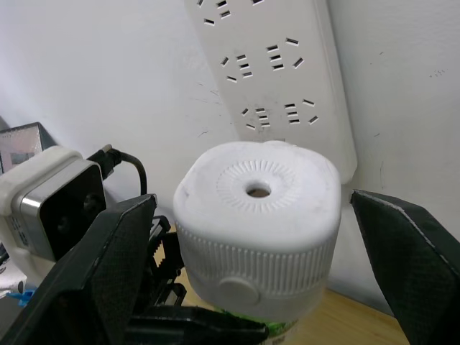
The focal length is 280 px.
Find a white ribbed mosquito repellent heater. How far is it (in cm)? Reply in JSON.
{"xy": [257, 205], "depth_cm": 9.3}
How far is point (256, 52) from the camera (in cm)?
17.2
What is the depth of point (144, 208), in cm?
9.0
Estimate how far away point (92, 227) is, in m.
0.071
